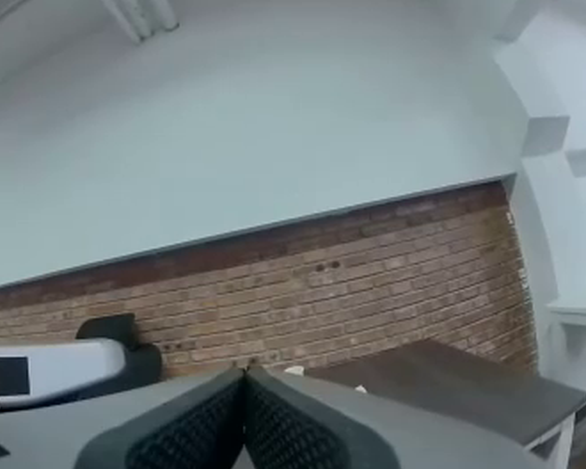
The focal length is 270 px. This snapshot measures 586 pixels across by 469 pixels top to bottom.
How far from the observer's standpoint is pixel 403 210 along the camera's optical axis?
4.181 feet

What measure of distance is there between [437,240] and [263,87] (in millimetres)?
1115

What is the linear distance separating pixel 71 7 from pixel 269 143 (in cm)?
172.2

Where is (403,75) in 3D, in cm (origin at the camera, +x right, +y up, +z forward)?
(60.1, 81.9, 127.7)

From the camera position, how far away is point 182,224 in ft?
3.541

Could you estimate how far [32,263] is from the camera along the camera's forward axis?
1007mm

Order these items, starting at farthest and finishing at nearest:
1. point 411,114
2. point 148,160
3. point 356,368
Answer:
point 411,114 → point 148,160 → point 356,368

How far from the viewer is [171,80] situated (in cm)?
120.8

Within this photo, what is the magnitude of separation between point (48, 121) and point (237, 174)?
1.275 metres

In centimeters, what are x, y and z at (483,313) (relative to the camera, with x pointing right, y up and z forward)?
(95.6, -38.1, 120.7)

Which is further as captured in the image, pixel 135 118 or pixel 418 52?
pixel 418 52

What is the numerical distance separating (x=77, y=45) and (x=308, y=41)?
61.10 inches

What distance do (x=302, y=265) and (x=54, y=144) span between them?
152.9cm

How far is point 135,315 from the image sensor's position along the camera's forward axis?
112.2 centimetres

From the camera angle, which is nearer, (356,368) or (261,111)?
(356,368)

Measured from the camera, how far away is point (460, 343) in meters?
1.176

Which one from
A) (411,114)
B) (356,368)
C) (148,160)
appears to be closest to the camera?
(356,368)

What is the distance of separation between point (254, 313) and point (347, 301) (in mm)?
413

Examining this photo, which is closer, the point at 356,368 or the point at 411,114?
the point at 356,368

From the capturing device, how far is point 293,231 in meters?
1.230

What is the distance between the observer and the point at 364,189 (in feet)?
3.767

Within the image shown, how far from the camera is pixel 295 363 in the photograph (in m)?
1.127

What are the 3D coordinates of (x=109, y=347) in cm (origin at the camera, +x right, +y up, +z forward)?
(-10.1, -6.4, 12.2)
